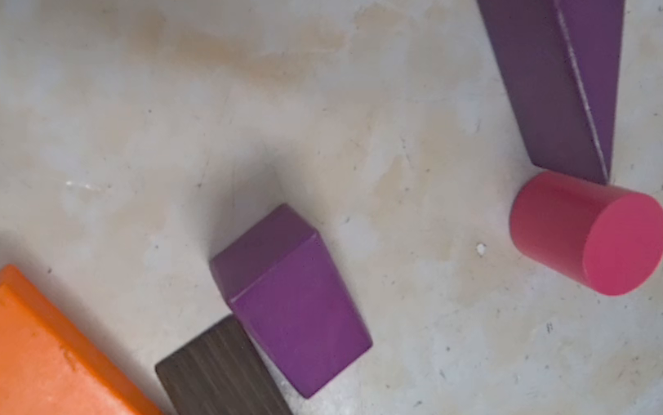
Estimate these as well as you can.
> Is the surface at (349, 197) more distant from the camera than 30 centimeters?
no
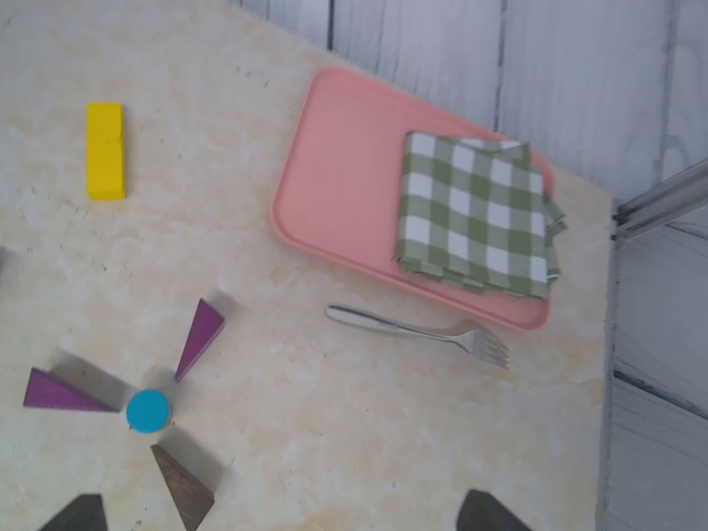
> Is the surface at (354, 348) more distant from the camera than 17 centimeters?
yes
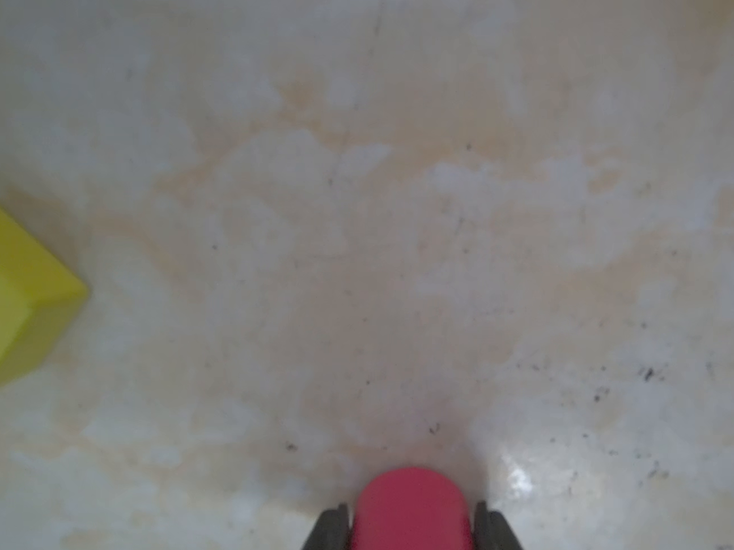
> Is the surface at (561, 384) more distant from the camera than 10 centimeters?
no
